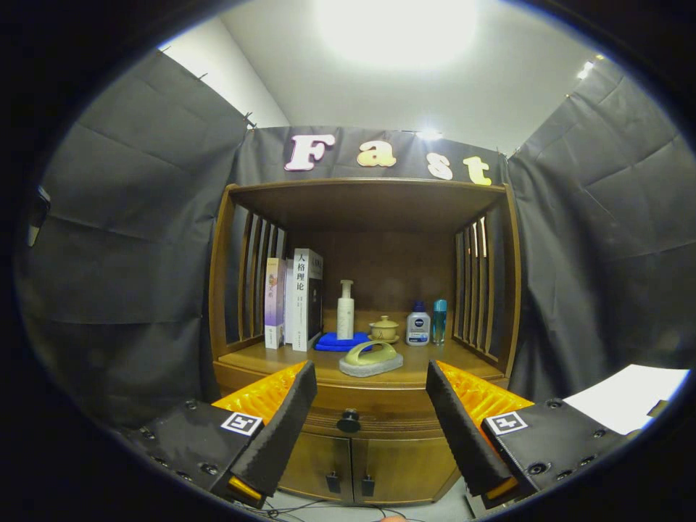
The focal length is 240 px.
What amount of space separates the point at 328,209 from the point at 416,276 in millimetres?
347

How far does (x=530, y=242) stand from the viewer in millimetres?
983

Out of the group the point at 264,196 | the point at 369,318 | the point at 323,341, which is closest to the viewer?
the point at 264,196

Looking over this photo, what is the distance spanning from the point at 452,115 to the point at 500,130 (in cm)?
61.7

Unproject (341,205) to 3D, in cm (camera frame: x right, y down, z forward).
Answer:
(-1.6, -14.0, 51.0)

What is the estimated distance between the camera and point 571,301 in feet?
2.200

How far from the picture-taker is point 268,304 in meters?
0.512

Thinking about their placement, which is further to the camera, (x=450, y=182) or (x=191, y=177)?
(x=191, y=177)

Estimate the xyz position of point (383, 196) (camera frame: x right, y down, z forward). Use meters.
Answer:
(0.068, -0.147, 0.449)

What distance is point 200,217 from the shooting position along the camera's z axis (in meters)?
0.933

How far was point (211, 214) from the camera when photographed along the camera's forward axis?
3.234 ft

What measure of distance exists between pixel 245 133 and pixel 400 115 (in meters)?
1.896

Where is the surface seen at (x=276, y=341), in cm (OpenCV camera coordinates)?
(-16.9, 20.7, 50.1)

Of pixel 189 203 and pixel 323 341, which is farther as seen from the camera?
pixel 189 203

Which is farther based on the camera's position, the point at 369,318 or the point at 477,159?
the point at 477,159

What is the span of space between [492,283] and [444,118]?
8.986 ft

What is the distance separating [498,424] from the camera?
51 mm

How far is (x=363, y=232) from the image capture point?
730 millimetres

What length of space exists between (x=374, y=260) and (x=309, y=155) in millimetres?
1033

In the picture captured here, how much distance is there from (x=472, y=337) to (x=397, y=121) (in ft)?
9.340

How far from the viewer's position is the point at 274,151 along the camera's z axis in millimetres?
1303

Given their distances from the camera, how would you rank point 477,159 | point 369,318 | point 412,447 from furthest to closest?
point 477,159 → point 369,318 → point 412,447

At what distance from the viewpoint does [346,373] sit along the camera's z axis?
1.210 ft
